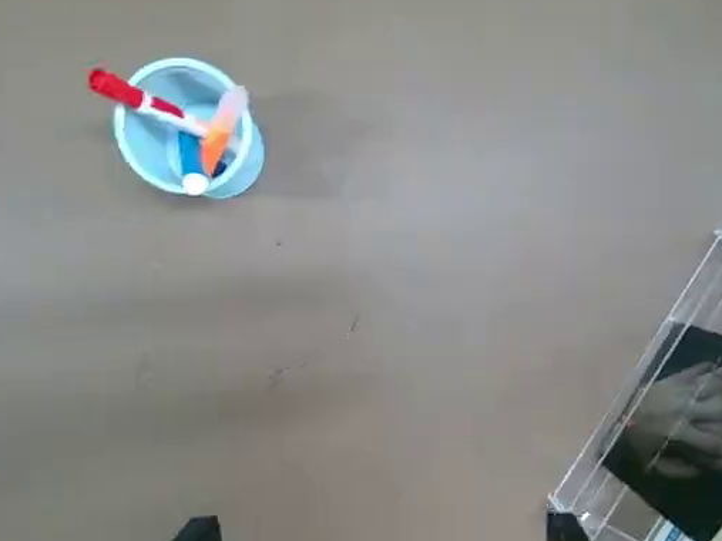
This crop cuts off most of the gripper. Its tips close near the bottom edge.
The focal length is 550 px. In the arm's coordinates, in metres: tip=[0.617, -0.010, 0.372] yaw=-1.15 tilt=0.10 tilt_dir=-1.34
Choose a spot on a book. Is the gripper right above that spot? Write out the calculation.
Book: at (701, 413)
Where the gripper would land: (371, 331)
Gap right in the picture ≈ 0.281 m
Gap up in the picture ≈ -0.068 m
Picture right, in the arm's axes = (cos(yaw), sin(yaw)) = (cos(-1.15), sin(-1.15)) = (0.408, -0.913)
Picture up, in the arm's axes = (-sin(yaw), cos(yaw)) = (0.913, 0.408)
Move = gap right × picture right + gap up × picture up = 0.281 × (0.408, -0.913) + (-0.068) × (0.913, 0.408) = (0.053, -0.284) m
New position = tip + move = (0.617, -0.010) + (0.053, -0.284) = (0.670, -0.294) m
Length of the move = √(0.053² + (-0.284)²) = 0.289 m
Lined up (within 0.02 m)? 0.289 ≥ 0.02, so no
